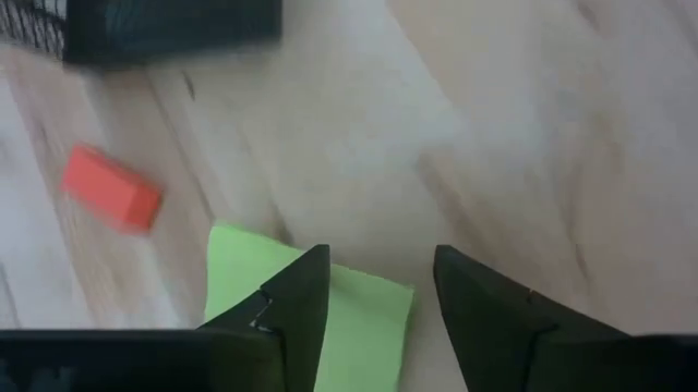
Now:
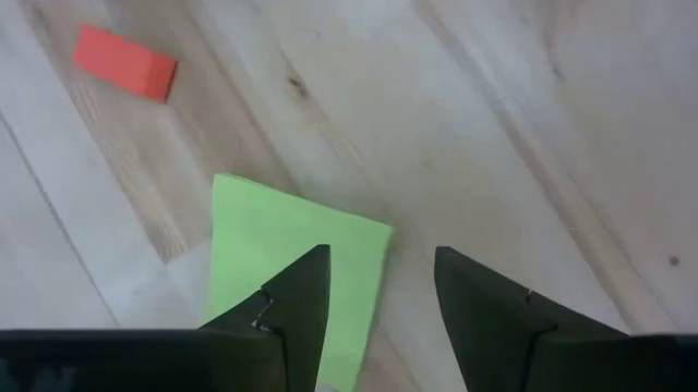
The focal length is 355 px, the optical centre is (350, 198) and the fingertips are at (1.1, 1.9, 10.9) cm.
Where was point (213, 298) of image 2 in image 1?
out of view
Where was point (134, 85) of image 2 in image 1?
[119, 212]
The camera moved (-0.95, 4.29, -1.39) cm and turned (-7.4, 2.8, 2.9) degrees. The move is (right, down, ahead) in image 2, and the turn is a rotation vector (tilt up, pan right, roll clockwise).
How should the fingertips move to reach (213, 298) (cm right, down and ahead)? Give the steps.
In image 1: out of view, so can't triangulate
Depth: about 16.1 cm
Right of the camera = (x - centre x) * depth / focal length = (213 - 350) * 16.1 / 355 = -6.2 cm
Down from the camera = (y - centre y) * depth / focal length = (298 - 198) * 16.1 / 355 = 4.5 cm
Offset = (right, down, depth) - fingertips = (-6.2, 4.5, 16.1) - (1.1, 1.9, 10.9) = (-7.3, 2.6, 5.2) cm
Between the fingers? no
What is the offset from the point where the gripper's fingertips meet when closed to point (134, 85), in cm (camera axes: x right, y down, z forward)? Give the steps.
In image 1: (119, 212)
Lens distortion: small
Without the rotation = (119, 212) rotated by (7.4, -2.8, -2.9) degrees = (93, 178)
Shift in y = 178 - 85 = 93 px
Pixels from centre = 178 - 198 = -20 px
Depth = (focal length * move down - pixels from centre * move ahead) / shift = (355 * 4.29 - (-20) * (-1.39)) / 93 = (1522.95 - 27.8) / 93 = 1495.15 / 93 = 16.1 cm
Right of the camera = (x - centre x) * depth / focal length = (134 - 350) * 16.1 / 355 = -9.8 cm
Down from the camera = (y - centre y) * depth / focal length = (85 - 198) * 16.1 / 355 = -5.1 cm
Offset = (right, down, depth) - fingertips = (-9.8, -5.1, 16.1) - (1.1, 1.9, 10.9) = (-10.9, -7.0, 5.2) cm
Between the fingers? no
